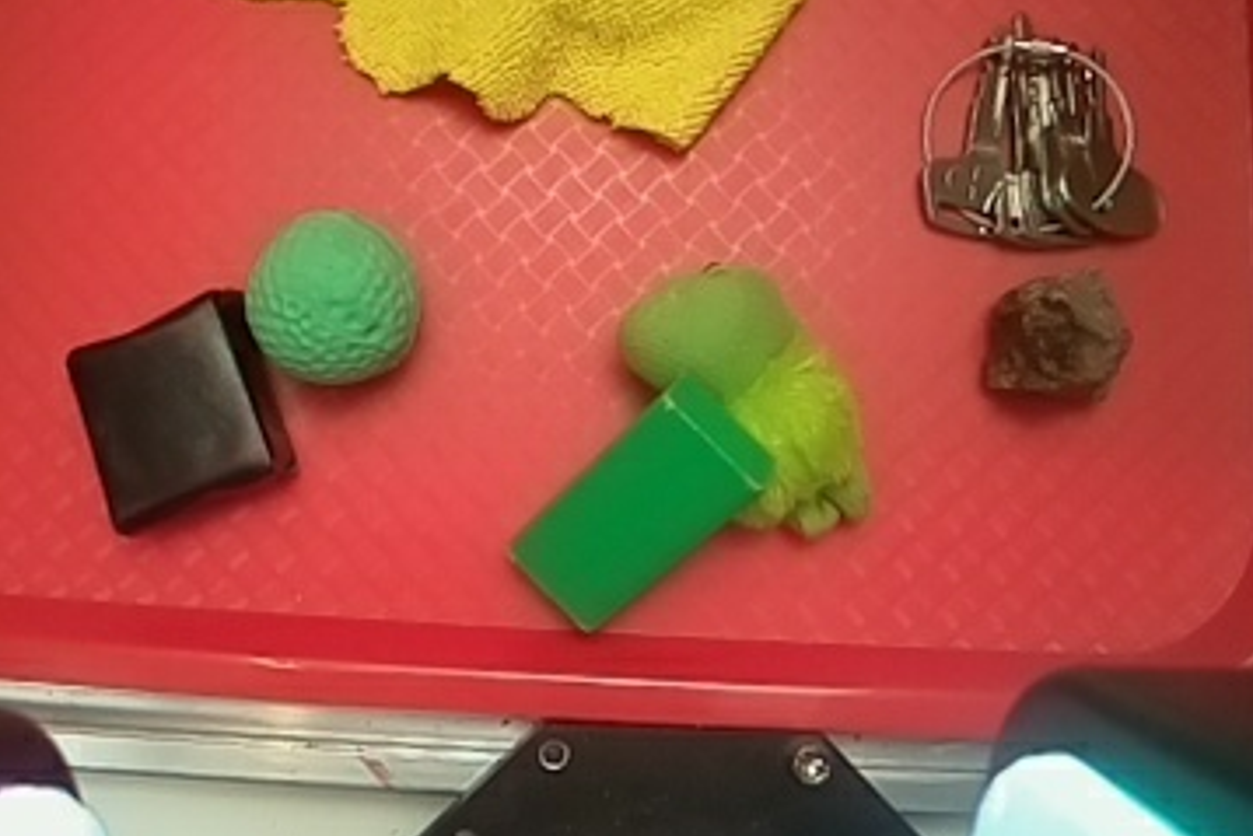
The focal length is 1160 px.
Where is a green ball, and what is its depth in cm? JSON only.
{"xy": [341, 292], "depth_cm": 27.9}
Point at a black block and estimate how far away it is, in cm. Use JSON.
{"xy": [180, 411], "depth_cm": 28.9}
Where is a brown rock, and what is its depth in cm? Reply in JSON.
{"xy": [1058, 337], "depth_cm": 28.3}
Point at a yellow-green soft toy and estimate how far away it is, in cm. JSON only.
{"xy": [712, 334], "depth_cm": 27.9}
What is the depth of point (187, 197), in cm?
31.0
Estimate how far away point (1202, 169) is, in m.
0.302
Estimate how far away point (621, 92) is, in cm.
30.7
